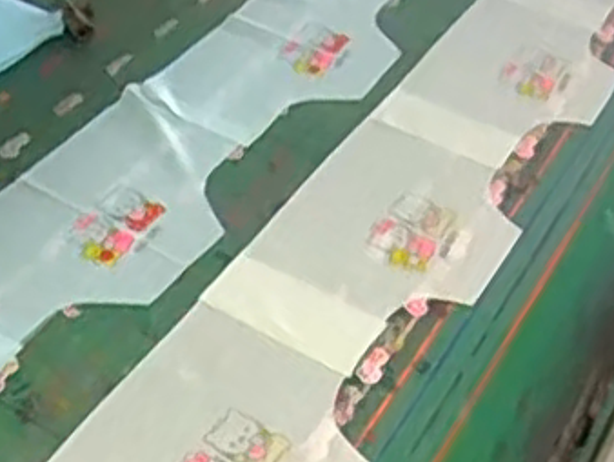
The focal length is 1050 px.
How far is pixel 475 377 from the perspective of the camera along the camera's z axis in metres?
0.735

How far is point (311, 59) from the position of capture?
101.1cm

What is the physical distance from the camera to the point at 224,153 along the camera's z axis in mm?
894

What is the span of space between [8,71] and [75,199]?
0.616 ft

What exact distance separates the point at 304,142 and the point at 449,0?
32.5 centimetres

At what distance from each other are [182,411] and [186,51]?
42.3 centimetres

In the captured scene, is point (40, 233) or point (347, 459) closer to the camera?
point (347, 459)

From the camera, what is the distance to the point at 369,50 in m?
1.031

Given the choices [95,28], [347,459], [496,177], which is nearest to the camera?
[347,459]

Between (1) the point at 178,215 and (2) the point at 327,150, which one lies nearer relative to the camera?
(1) the point at 178,215

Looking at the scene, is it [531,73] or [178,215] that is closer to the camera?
[178,215]

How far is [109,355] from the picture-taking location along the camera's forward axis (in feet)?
2.323

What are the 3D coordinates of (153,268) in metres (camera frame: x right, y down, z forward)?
(-0.116, 0.028, 0.780)

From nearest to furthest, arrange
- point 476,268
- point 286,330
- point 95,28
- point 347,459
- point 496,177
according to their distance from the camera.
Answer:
point 347,459, point 286,330, point 476,268, point 496,177, point 95,28

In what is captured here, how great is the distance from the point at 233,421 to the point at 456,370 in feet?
0.540

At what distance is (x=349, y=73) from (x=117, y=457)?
47.9 cm

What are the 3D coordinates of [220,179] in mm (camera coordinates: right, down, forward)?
(-71, -43, 859)

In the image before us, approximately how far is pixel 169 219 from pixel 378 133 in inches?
8.48

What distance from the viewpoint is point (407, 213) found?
33.62 inches

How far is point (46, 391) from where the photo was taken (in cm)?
68.0

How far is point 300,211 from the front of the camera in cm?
83.6

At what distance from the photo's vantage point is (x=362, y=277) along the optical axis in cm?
79.3

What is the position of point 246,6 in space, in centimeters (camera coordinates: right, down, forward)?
(-6.2, -22.5, 105.2)
